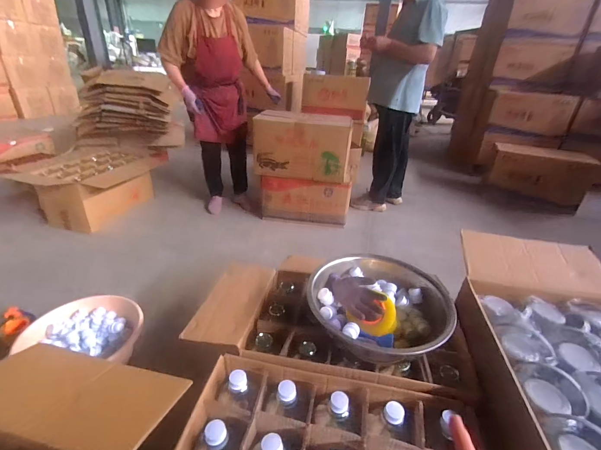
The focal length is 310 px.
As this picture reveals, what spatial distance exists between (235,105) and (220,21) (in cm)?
46.8

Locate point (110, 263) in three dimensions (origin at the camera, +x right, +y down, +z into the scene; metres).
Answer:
(-1.032, 0.210, 1.657)

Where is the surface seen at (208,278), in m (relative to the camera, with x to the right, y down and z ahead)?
(-0.492, 0.287, 1.626)

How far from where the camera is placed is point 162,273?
5.317ft

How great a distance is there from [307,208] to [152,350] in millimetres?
1232

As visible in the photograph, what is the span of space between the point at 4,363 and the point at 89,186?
1.422 meters

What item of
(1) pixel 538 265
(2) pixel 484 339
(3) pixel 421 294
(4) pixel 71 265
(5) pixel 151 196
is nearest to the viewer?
(2) pixel 484 339

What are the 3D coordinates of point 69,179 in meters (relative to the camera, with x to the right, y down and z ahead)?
(-1.322, -0.263, 1.746)

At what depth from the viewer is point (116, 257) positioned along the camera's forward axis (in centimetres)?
170.0

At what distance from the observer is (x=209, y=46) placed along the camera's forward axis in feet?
5.619

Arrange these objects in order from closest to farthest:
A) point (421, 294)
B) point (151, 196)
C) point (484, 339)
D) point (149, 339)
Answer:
point (484, 339), point (421, 294), point (149, 339), point (151, 196)

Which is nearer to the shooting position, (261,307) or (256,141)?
(261,307)

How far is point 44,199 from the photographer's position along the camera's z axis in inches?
71.30

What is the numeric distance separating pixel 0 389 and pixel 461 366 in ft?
3.388

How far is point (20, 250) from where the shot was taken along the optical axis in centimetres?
170.8

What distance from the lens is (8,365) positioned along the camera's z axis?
62.6 cm

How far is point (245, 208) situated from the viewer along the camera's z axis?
7.411ft

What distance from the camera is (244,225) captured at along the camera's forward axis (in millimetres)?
2087

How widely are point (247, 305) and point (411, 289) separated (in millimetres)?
498

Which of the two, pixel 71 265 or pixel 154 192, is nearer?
pixel 71 265

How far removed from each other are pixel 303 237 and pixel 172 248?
83.6 cm

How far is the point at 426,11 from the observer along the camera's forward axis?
1.805m

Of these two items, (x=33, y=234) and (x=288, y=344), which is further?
(x=33, y=234)
